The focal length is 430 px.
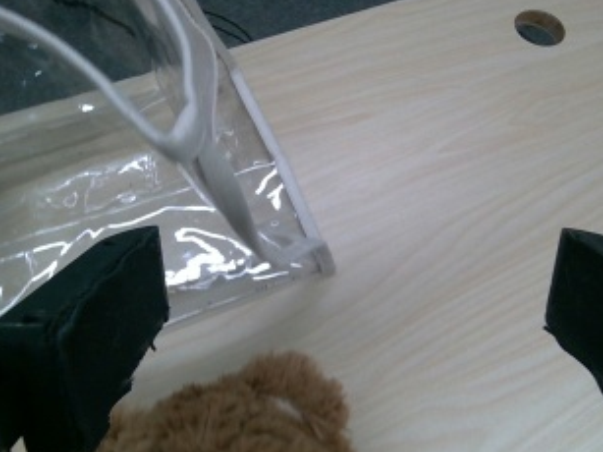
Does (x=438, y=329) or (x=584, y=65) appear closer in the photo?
(x=438, y=329)

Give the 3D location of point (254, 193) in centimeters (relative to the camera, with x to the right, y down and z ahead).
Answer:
(-3.6, -2.5, 32.8)

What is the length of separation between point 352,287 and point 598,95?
0.293 metres

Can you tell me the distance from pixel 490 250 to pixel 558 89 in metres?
0.182

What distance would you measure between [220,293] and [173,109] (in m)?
0.169

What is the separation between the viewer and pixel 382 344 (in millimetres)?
285

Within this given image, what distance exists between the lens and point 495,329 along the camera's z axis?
0.948ft

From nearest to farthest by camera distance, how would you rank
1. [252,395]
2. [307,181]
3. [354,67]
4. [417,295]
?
[252,395] → [417,295] → [307,181] → [354,67]

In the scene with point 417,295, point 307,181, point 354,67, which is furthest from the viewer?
point 354,67

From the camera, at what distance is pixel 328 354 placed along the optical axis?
0.282 m

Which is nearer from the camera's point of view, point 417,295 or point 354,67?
point 417,295

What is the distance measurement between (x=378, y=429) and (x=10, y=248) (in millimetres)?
284

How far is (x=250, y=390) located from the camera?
27.2 centimetres

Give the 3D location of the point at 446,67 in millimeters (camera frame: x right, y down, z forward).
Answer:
(134, -146, 386)

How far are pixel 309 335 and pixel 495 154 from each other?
0.214m

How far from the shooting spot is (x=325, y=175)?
33.9 centimetres

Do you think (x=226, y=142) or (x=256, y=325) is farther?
(x=226, y=142)

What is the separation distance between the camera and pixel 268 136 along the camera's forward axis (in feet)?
1.133

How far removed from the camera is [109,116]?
362 millimetres

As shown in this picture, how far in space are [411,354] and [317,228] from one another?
0.110 meters

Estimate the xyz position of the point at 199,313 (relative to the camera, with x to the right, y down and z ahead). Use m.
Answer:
(-0.069, 0.060, 0.294)

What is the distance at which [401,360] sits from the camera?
281mm

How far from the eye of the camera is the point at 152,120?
0.360 m
